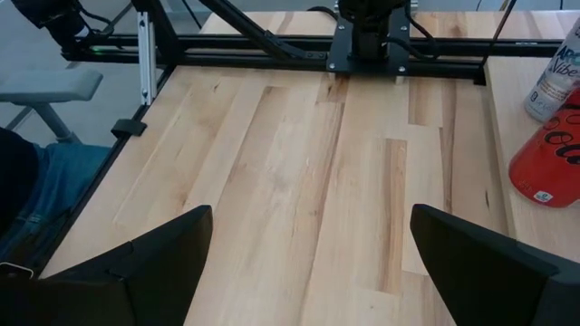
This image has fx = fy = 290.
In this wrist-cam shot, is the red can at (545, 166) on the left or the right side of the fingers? Right, as far as I can tell.
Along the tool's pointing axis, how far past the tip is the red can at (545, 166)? The red can at (545, 166): 144 mm.
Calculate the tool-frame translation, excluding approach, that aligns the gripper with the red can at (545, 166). It's 218 mm to the right and 36 mm down in the gripper's frame.
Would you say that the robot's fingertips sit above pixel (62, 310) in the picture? Yes.
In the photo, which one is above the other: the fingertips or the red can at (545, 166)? The red can at (545, 166) appears above the fingertips in the photo.
